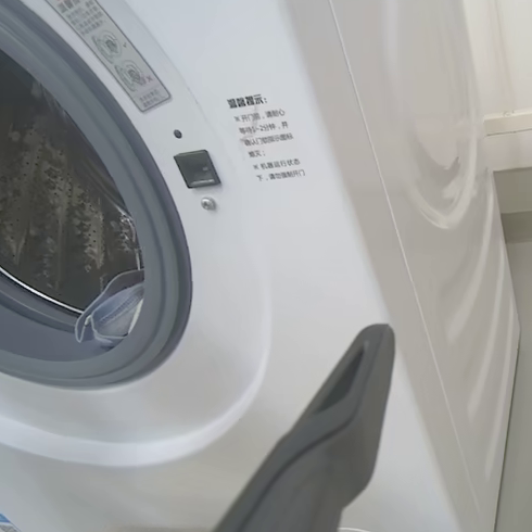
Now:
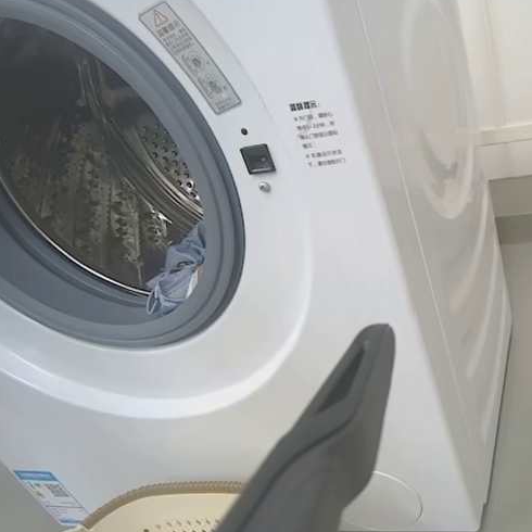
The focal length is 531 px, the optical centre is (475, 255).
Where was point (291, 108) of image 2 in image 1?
[230, 104]
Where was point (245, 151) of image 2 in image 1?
[181, 159]
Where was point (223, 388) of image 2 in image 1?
[180, 432]
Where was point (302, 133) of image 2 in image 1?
[247, 137]
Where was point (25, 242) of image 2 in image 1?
out of view
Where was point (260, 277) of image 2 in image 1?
[212, 310]
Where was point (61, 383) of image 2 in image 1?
[0, 422]
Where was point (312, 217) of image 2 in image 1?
[267, 242]
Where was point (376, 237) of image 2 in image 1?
[349, 267]
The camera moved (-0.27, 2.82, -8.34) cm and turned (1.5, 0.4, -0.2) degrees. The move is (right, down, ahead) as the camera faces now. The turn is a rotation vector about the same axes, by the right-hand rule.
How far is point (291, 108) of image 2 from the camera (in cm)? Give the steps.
In image 1: (230, 104)
Lens distortion: small
Corrected for the turn = (230, 104) rotated by (-1.5, -0.4, 0.2) degrees = (228, 118)
Disparity in x = 228 − 291 = -63 px
Pixels from centre = 228 − 475 = -247 px
Depth = (focal length × move right − pixels from centre × move ahead) ÷ disparity = (531 × (-0.27) − (-247) × (-8.34)) ÷ (-63) = (-143.37 − 2059.98) ÷ (-63) = -2203.35 ÷ (-63) = 35.0 cm
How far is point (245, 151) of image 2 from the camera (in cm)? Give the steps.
In image 1: (181, 159)
Lens distortion: small
Corrected for the turn = (181, 159) rotated by (-1.5, -0.4, 0.2) degrees = (178, 172)
Disparity in x = 178 − 245 = -67 px
Pixels from centre = 178 − 475 = -297 px
Depth = (focal length × move right − pixels from centre × move ahead) ÷ disparity = (531 × (-0.27) − (-297) × (-8.34)) ÷ (-67) = (-143.37 − 2476.98) ÷ (-67) = -2620.35 ÷ (-67) = 39.1 cm
